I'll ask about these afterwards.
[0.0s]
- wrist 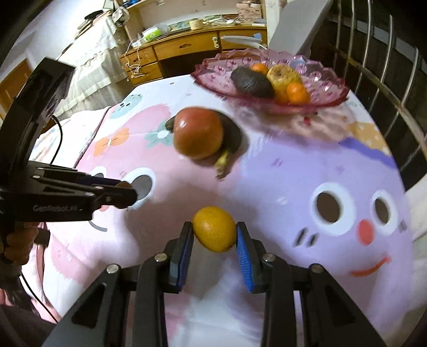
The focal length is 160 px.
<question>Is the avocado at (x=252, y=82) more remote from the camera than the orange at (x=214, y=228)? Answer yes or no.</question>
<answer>Yes.</answer>
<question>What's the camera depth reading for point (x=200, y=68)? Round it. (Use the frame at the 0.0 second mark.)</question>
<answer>Around 25 cm.</answer>
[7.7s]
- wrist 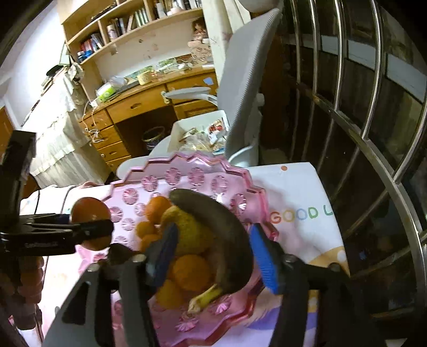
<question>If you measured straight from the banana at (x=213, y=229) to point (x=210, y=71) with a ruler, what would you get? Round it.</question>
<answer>Around 91 cm.</answer>
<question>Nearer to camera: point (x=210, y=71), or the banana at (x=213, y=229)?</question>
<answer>The banana at (x=213, y=229).</answer>
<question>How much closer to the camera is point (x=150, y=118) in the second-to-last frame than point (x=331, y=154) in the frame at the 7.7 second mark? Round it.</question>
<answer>6 cm.</answer>
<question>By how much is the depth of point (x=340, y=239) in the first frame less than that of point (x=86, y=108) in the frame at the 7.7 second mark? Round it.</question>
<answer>90 cm.</answer>
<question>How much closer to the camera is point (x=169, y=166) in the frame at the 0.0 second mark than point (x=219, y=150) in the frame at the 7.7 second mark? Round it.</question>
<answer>37 cm.</answer>
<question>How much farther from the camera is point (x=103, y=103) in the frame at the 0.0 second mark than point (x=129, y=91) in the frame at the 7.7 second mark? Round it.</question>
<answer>33 cm.</answer>
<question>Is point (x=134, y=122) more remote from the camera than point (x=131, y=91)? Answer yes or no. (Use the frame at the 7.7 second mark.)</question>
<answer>Yes.</answer>
